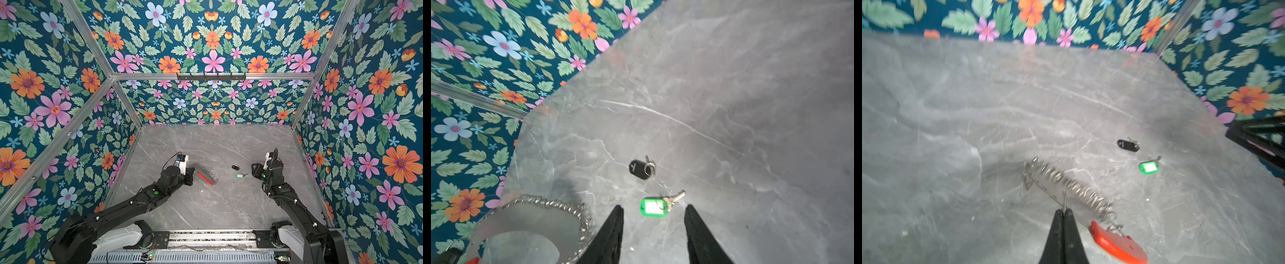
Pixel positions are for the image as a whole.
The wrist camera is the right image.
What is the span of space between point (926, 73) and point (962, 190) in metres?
0.25

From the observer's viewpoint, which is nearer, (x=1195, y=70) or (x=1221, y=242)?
(x=1221, y=242)

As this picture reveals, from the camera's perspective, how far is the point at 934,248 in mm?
174

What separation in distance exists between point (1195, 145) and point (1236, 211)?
152mm

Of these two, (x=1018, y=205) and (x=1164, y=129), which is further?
(x=1164, y=129)

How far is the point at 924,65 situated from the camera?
310 millimetres

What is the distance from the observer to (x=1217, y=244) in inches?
10.51

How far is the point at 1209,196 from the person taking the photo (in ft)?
1.04

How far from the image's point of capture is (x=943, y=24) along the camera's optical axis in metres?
0.38

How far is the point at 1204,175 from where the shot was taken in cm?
34.8

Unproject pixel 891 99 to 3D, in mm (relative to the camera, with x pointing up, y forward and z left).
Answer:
(56, 254, 299)

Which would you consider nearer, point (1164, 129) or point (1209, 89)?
point (1164, 129)

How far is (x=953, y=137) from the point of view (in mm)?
247

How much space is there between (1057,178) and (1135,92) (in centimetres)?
36.4

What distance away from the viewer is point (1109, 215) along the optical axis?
0.24 meters

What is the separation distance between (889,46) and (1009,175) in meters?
0.38

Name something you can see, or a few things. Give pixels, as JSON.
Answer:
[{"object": "keyring", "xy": [1069, 186]}]

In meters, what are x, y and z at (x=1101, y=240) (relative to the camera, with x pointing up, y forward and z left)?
(-0.084, 0.124, -0.031)
